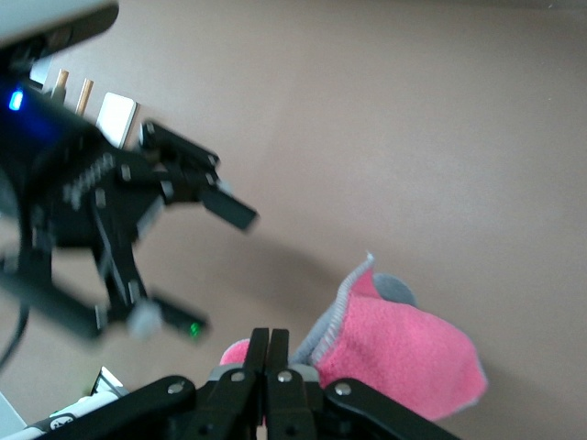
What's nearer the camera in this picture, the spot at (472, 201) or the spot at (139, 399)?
The spot at (139, 399).

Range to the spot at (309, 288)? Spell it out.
Sixty centimetres.

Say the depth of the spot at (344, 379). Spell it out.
Eleven centimetres.

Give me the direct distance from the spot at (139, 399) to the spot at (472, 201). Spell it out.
Fifty centimetres.

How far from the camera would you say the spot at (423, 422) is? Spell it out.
Nine centimetres.

